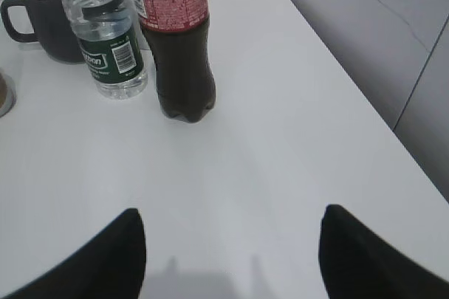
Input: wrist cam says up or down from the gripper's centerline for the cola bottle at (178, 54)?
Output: up
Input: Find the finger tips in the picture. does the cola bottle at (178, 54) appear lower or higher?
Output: higher
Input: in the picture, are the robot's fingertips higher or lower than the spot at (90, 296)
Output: higher
